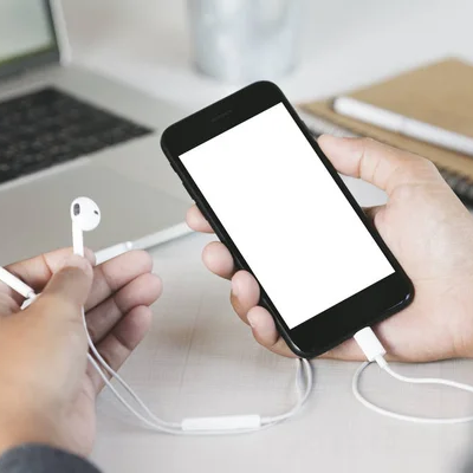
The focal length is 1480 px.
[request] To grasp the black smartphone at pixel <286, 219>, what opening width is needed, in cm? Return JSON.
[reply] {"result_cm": 6.7}
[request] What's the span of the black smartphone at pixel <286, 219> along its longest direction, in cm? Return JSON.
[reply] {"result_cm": 13.8}
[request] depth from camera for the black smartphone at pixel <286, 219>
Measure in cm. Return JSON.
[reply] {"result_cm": 76.1}
